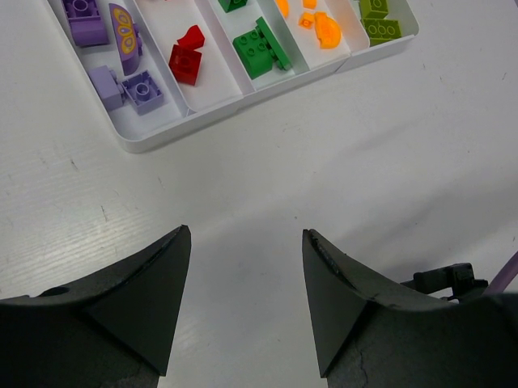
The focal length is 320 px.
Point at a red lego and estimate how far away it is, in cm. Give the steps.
Pixel: (193, 40)
Edge pixels: (186, 33), (200, 47)
Apparent span = √((200 - 186)² + (47 - 33)²) = 20 px
Physical span ≈ 2.2 cm
Depth = focal length · physical span / apparent span = 320 · 2.2 / 20 = 35.2 cm
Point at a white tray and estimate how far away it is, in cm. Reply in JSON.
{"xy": [223, 89], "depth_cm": 37.7}
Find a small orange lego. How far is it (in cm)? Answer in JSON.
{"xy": [306, 22], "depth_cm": 42.2}
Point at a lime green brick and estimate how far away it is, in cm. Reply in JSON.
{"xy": [382, 30], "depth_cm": 44.9}
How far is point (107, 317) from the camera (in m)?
0.069
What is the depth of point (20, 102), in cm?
31.2
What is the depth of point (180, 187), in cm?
34.9
